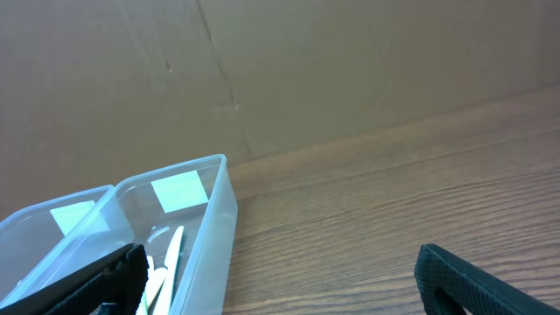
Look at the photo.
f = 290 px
Any idea how wide the white label seen at x=179, y=189 is in centimetres? 8.0
Now determine: the cream knife seen at x=171, y=256 or the white label seen at x=179, y=189, which is farther from the camera? white label
